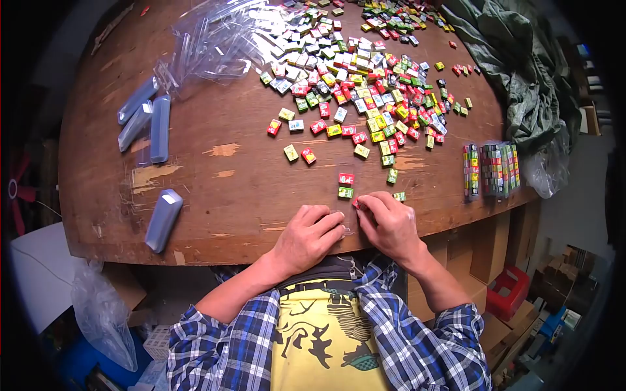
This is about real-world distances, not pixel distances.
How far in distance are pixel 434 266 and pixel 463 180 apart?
0.23 metres

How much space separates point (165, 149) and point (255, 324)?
1.134 feet

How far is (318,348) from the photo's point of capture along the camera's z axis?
19.2 cm

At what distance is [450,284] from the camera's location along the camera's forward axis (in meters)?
0.28

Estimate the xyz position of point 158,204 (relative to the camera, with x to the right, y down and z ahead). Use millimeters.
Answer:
(-292, 12, 296)

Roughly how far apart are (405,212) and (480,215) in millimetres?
323

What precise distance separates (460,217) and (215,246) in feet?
1.80

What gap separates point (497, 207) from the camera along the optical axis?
15.66 inches

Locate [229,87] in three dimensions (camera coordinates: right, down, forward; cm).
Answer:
(-16.2, -21.1, 31.5)

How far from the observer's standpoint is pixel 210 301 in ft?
0.93

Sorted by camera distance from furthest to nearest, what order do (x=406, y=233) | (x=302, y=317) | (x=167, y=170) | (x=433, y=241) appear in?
(x=433, y=241) → (x=167, y=170) → (x=406, y=233) → (x=302, y=317)

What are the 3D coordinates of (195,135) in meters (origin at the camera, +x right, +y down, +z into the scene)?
(-0.227, -0.120, 0.322)

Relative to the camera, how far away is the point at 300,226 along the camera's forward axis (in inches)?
12.20

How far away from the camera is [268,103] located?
12.93 inches

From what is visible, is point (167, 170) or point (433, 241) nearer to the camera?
point (167, 170)

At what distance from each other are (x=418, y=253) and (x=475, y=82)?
0.51 meters

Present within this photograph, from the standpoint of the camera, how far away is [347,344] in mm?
194

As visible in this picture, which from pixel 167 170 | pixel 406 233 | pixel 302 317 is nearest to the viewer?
pixel 302 317

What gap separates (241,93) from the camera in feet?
1.05

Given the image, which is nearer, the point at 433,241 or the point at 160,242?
the point at 160,242

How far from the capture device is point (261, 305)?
236 mm

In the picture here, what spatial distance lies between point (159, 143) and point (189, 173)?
0.09m
